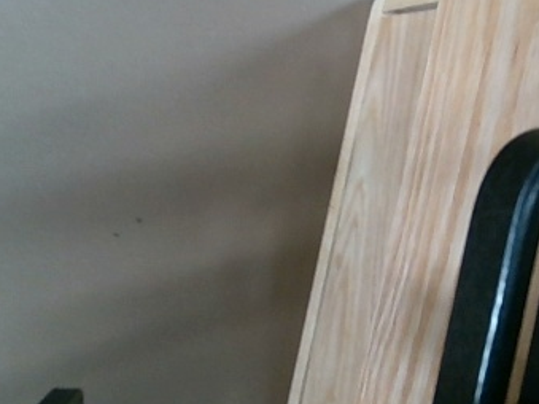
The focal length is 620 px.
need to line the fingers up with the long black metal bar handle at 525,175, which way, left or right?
Right, I think.

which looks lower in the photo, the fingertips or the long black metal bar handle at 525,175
The fingertips are lower in the photo.

